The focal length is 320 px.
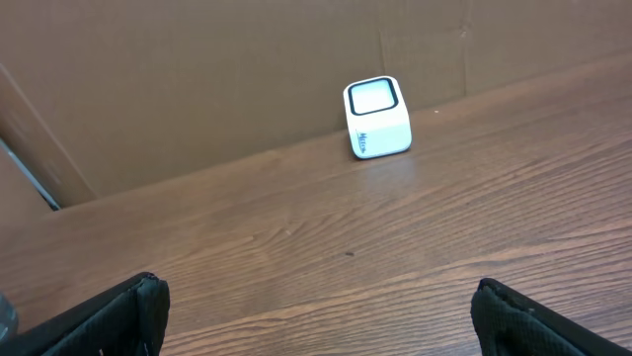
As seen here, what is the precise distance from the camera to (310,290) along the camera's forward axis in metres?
0.312

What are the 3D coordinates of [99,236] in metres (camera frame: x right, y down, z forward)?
(-0.353, 0.093, 0.514)

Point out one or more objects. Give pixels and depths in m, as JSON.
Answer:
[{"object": "scanner", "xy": [376, 117], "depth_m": 0.474}]

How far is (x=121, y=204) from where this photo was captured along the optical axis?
0.602 m

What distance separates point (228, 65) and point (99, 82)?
0.238 m

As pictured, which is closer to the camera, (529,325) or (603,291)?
(529,325)

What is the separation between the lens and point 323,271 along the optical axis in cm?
32.8

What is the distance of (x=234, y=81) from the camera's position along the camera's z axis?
1.900 feet

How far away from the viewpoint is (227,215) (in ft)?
1.533

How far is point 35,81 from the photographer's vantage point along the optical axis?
56.8 cm

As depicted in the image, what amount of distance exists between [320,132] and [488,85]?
1.090ft

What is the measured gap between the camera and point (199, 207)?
1.671ft

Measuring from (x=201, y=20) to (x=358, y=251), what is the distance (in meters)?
0.452

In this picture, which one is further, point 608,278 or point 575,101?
point 575,101

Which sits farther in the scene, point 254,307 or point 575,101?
point 575,101

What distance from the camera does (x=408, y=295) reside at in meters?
0.279

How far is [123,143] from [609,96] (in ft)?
2.743

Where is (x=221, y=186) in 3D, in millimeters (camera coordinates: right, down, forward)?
(-165, 12, 552)
